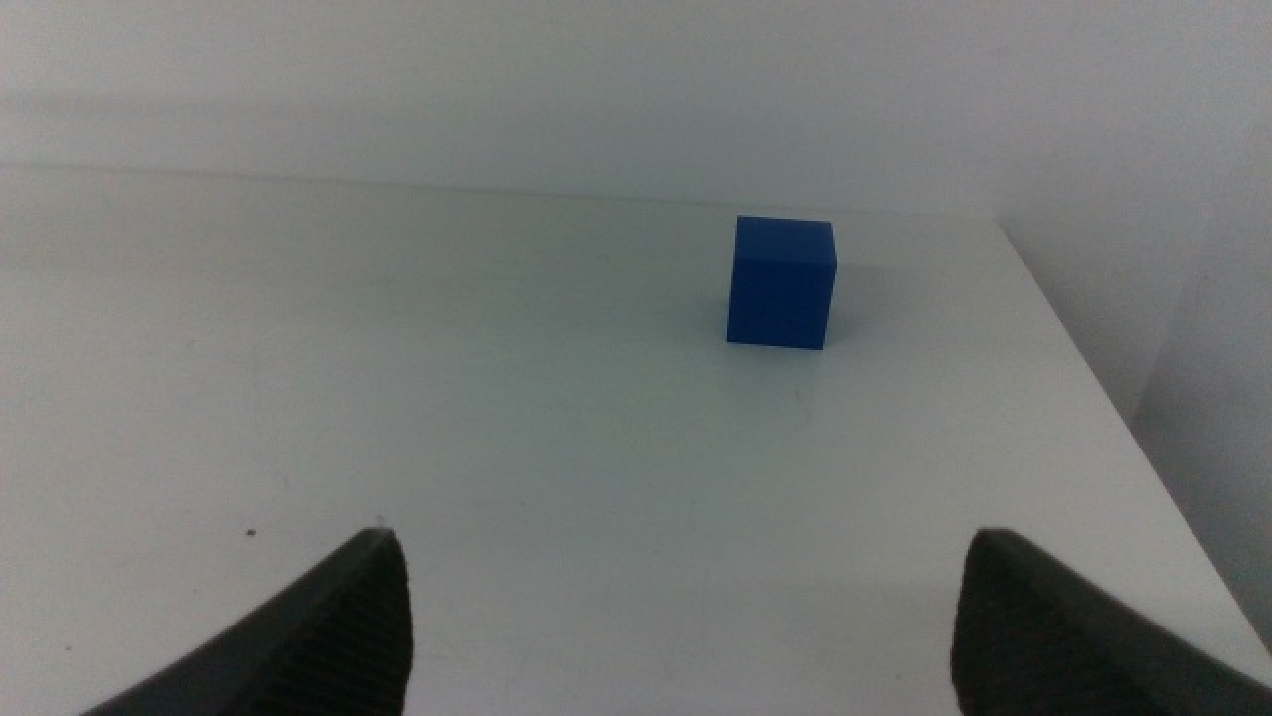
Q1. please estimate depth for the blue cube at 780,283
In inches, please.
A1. The blue cube at 780,283 sits about 17.6 in away.

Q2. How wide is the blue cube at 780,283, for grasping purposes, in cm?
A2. Somewhere near 4.9 cm.

